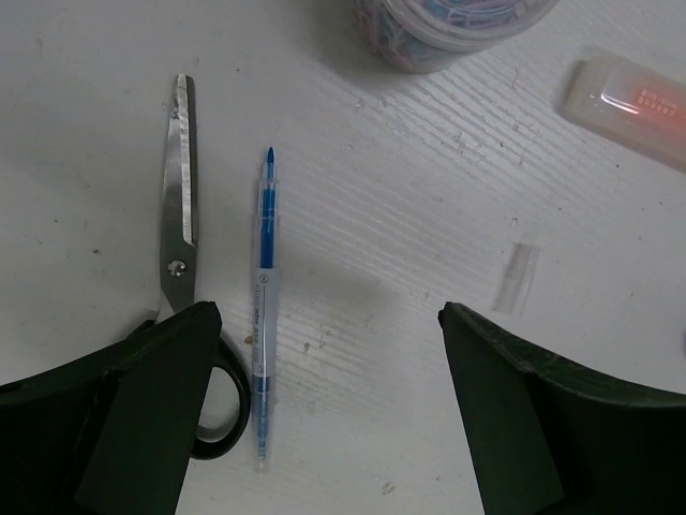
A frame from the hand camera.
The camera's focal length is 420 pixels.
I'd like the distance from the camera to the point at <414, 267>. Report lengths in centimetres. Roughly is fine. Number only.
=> 18
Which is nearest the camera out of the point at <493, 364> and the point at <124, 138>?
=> point at <493, 364>
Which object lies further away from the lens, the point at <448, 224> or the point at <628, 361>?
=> point at <628, 361>
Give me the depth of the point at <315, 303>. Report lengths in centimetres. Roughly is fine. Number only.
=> 18
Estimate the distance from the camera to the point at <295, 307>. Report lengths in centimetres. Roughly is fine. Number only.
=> 18
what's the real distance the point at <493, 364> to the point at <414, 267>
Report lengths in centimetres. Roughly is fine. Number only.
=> 9
